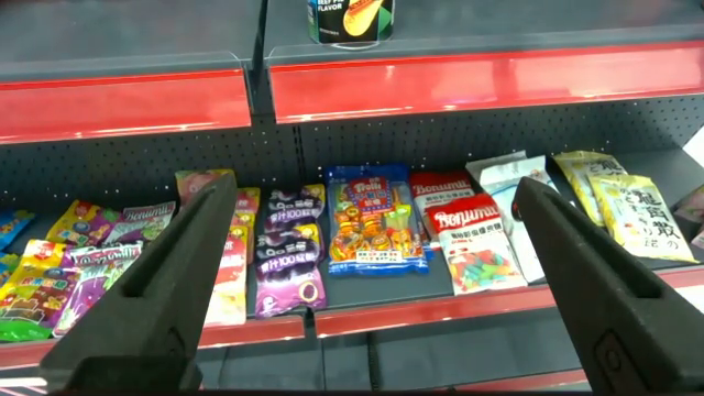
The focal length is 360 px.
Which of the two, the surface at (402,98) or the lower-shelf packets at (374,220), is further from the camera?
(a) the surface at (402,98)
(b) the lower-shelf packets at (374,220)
b
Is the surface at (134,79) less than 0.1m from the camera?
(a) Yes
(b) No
b
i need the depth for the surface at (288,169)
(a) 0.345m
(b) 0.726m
b
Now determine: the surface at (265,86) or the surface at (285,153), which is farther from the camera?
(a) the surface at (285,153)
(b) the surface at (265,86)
a
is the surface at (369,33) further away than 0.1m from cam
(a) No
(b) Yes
b
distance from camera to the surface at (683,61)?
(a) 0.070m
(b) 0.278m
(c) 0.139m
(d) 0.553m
b
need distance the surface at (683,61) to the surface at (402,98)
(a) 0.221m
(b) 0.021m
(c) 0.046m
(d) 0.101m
a
